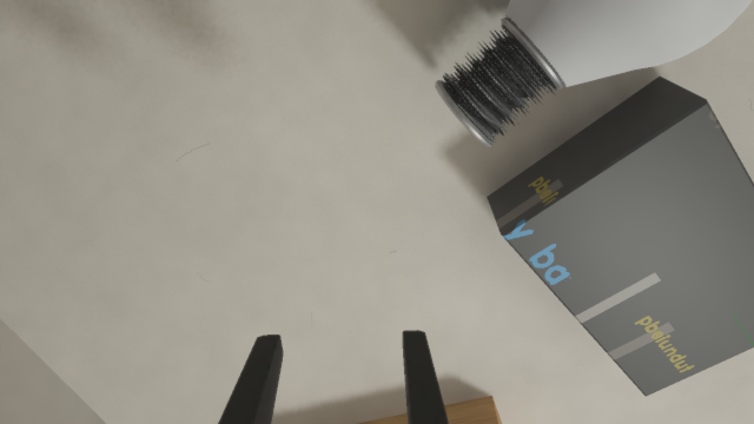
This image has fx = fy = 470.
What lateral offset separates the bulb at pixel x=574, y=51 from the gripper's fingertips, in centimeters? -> 5.6 cm to the right
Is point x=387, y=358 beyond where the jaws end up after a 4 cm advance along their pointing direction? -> yes
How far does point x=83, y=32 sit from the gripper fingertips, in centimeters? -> 13.3 cm
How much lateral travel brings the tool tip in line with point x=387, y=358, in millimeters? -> 14 mm to the right
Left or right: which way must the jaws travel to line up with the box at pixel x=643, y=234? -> right
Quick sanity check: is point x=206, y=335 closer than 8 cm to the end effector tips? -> no
